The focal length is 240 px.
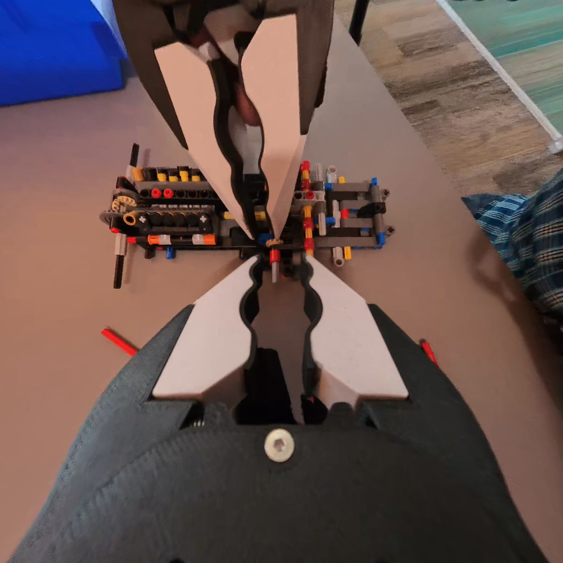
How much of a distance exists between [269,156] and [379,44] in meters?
1.917

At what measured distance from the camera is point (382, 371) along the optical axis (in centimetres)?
6.8

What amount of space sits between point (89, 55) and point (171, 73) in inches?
6.43

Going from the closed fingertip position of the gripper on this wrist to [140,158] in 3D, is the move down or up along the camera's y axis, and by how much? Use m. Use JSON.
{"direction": "up", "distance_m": 0.093}

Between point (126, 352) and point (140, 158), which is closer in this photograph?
point (126, 352)

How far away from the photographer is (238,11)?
0.108 meters

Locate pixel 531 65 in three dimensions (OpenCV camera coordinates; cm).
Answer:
(145.3, -125.8, 137.5)

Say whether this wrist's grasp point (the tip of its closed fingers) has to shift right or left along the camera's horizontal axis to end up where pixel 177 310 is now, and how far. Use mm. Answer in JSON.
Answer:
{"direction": "left", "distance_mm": 76}

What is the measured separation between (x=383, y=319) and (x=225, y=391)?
0.059 metres

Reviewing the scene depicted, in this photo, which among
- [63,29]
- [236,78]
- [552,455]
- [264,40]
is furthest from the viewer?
[63,29]

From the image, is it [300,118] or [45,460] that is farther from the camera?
[45,460]

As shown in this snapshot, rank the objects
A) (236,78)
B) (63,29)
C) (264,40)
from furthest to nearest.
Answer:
(63,29) > (236,78) > (264,40)

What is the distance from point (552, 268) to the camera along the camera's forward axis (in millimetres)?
157

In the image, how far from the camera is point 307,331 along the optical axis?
8.2cm

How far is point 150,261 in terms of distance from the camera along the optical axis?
0.183m

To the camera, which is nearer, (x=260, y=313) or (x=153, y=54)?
(x=153, y=54)

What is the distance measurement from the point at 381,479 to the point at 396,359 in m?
0.035

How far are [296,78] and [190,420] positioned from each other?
13.4 cm

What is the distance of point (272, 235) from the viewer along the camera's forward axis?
0.525ft

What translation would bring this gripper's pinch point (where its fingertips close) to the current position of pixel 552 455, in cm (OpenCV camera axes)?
(17.5, 12.8, 0.1)

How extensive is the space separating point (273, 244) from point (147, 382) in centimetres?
11.6

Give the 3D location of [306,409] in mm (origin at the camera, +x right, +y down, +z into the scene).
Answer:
(16, 85, 157)

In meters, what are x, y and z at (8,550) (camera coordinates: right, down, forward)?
(-0.154, 0.151, 0.133)

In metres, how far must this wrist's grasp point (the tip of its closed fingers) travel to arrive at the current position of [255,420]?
0.107

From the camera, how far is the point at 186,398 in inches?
2.44

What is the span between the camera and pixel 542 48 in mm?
1416

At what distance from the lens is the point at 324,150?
217 millimetres
